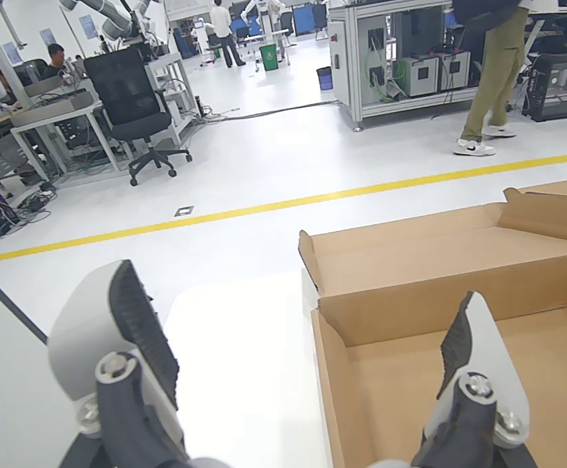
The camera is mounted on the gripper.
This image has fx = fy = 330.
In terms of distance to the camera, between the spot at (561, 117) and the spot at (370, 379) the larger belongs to the spot at (561, 117).
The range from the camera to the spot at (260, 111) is four hundred nineteen centimetres.
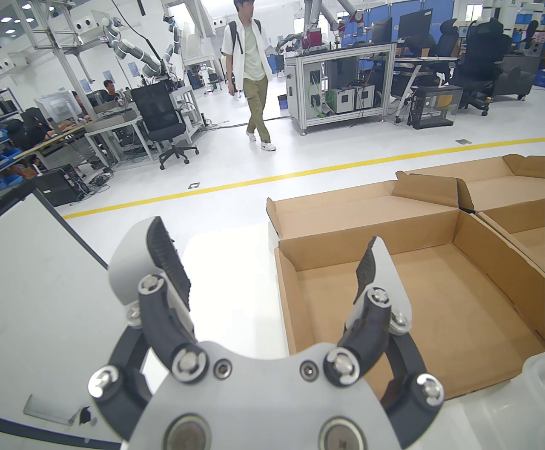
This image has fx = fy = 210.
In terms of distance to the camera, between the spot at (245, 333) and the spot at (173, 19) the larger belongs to the spot at (173, 19).
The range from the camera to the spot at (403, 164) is one hundred ninety-seven centimetres.
